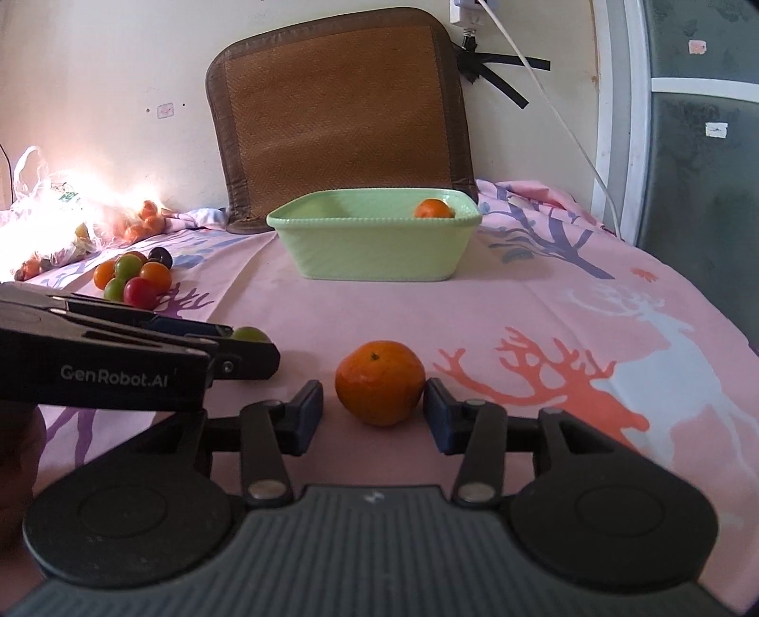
Need to know the nearer one: the pale green tub at (351, 234) or the orange at (380, 380). Answer in a sentence.

The orange is closest.

How much jaw opening does the orange at (380, 380) require? Answer in a sentence.

It measures about 3.3cm.

